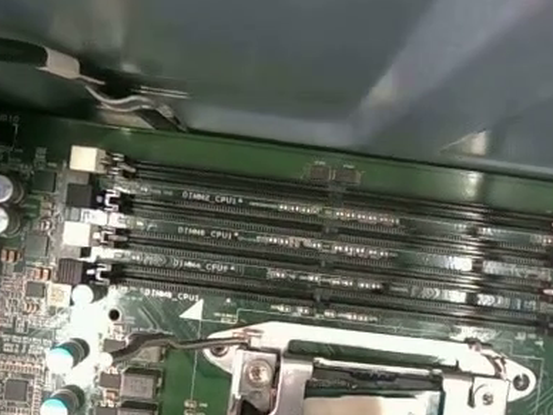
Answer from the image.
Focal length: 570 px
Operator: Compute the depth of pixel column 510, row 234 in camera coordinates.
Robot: Seen from the camera, pixel column 510, row 234 lies at a depth of 17.2 cm.
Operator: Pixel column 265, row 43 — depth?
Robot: The distance from the camera to pixel column 265, row 43 comes out to 10.6 cm.
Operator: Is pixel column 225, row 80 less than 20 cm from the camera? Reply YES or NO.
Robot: YES.
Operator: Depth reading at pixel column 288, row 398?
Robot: The camera is separated from pixel column 288, row 398 by 16.2 cm.
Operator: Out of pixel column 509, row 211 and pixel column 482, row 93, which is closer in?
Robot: Comparing how far pixel column 509, row 211 and pixel column 482, row 93 are from the camera, the nearer is pixel column 482, row 93.
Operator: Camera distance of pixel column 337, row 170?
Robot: The estimated depth of pixel column 337, row 170 from the camera is 17.2 cm.
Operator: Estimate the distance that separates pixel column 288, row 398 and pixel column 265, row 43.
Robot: The vector from pixel column 288, row 398 to pixel column 265, row 43 has a length of 10.2 cm.
